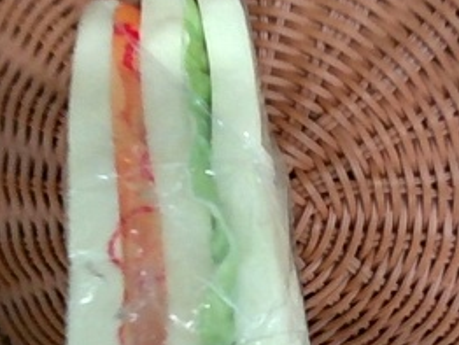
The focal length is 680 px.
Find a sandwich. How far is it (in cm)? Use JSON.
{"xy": [184, 289], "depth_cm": 15.1}
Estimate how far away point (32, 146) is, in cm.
22.8
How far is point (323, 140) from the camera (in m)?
0.222
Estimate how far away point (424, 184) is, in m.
0.220
